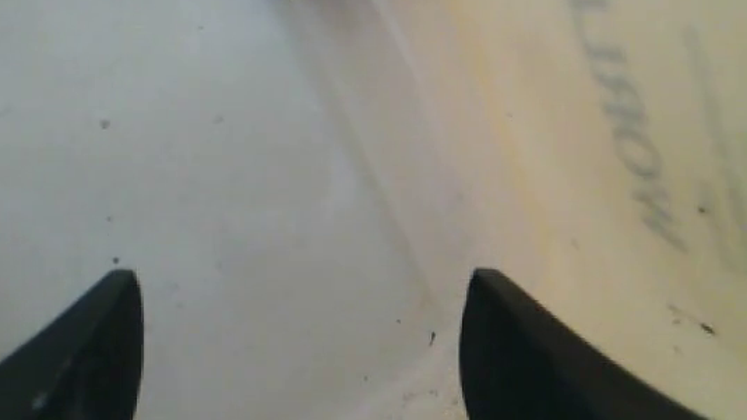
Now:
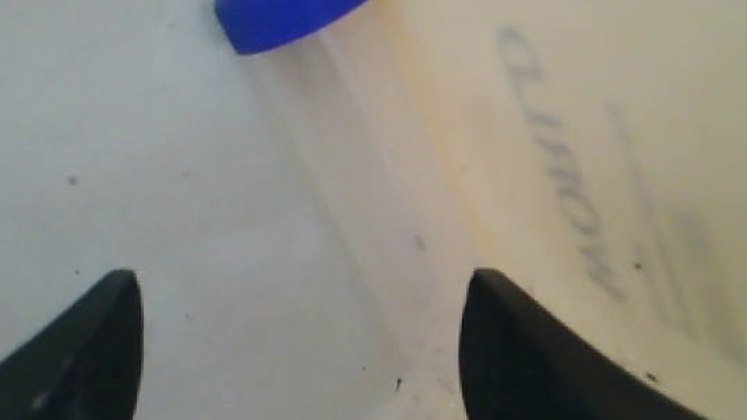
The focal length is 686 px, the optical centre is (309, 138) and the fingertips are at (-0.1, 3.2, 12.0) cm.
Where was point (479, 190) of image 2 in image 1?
[526, 138]
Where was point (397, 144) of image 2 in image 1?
[439, 89]
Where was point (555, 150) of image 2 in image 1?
[614, 86]
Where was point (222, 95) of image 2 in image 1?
[256, 37]
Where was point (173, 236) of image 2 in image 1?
[202, 189]
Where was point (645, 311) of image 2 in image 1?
[708, 259]
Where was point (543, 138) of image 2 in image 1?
[603, 74]
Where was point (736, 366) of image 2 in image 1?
out of view
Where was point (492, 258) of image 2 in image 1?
[532, 213]
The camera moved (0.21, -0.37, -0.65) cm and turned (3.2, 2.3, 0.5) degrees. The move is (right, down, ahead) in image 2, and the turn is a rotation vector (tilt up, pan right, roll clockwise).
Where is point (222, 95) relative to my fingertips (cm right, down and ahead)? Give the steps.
Match in image 1: (256, 37)
Lens distortion: small
Corrected for the turn = (256, 37) rotated by (-3.2, -2.3, -0.5) degrees = (228, 76)
Shift in y = 76 - 95 = -19 px
Pixels from centre = 76 - 138 = -62 px
Depth = (focal length × move down - pixels from centre × move ahead) / shift = (686 × (-0.37) - (-62) × (-0.65)) / (-19) = (-253.82 - 40.3) / (-19) = -294.12 / (-19) = 15.5 cm
Right of the camera = (x - centre x) × depth / focal length = (222 - 309) × 15.5 / 686 = -2.0 cm
Down from the camera = (y - centre y) × depth / focal length = (95 - 138) × 15.5 / 686 = -1.0 cm
Offset = (right, down, depth) - fingertips = (-2.0, -1.0, 15.5) - (-0.1, 3.2, 12.0) = (-1.9, -4.2, 3.5) cm
Would the fingertips close on that exact spot? no
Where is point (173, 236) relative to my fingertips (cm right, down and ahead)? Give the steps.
Match in image 1: (202, 189)
Lens distortion: small
Corrected for the turn = (202, 189) rotated by (-3.2, -2.3, -0.5) degrees = (174, 229)
Shift in y = 229 - 236 = -7 px, too small to triangulate
Depth by eye ≈ 16.2 cm
Right of the camera = (x - centre x) × depth / focal length = (173 - 309) × 16.2 / 686 = -3.2 cm
Down from the camera = (y - centre y) × depth / focal length = (236 - 138) × 16.2 / 686 = 2.3 cm
Offset = (right, down, depth) - fingertips = (-3.2, 2.3, 16.2) - (-0.1, 3.2, 12.0) = (-3.1, -0.9, 4.2) cm
Would the fingertips close on that exact spot? no
